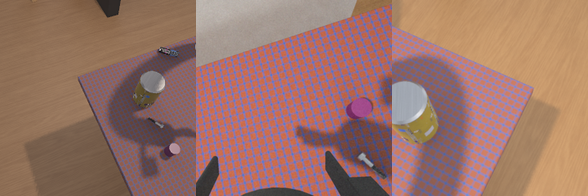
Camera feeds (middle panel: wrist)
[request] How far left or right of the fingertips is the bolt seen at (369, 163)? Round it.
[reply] Something like 16 cm to the right.
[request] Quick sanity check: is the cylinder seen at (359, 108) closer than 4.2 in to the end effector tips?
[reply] no
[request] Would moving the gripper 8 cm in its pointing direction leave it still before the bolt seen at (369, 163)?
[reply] yes
